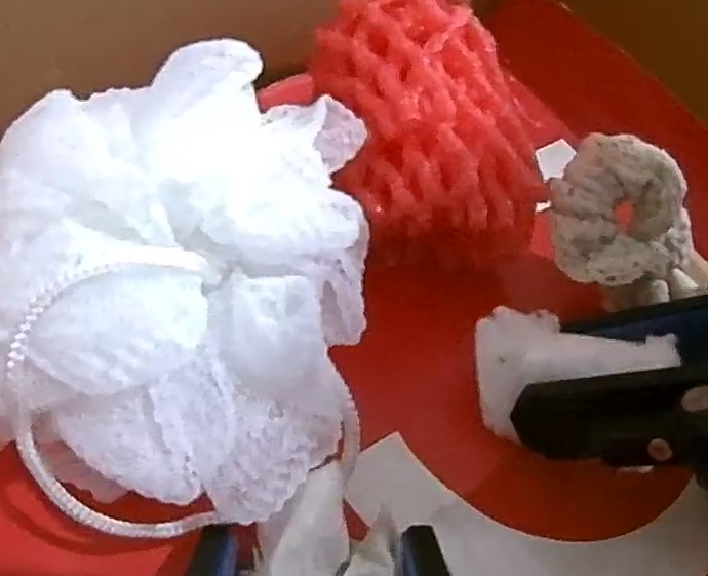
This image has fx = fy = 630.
In this image, the depth of pixel 599,532 is roughly 13.3cm.
The direct distance between pixel 227,380 and pixel 640,320 works out to 9.1cm.
The distance from pixel 135,402 to pixel 372,218 is 7.4cm.
